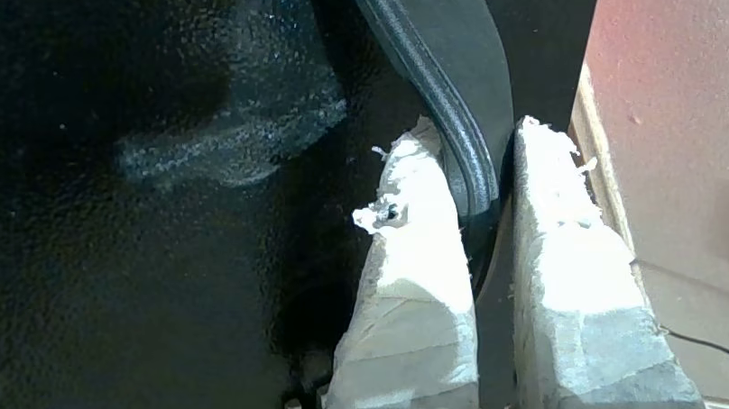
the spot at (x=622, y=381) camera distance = 2.9 in
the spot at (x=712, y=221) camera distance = 16.2 in
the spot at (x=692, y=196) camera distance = 16.3 in
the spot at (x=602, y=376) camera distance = 3.0 in
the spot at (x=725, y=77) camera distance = 12.8 in
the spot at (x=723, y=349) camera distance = 20.0 in
